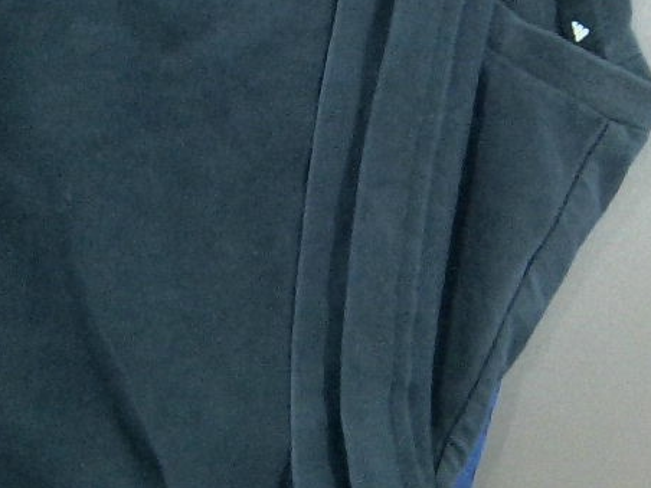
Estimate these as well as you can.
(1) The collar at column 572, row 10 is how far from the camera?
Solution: about 20.8 cm
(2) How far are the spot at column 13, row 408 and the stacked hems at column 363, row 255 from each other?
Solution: about 10.1 cm
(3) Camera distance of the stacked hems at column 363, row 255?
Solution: about 19.1 cm
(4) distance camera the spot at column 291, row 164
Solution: about 19.0 cm
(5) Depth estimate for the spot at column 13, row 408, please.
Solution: about 16.9 cm
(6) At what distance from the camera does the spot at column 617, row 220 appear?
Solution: about 21.6 cm
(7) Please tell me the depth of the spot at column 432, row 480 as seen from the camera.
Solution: about 18.8 cm
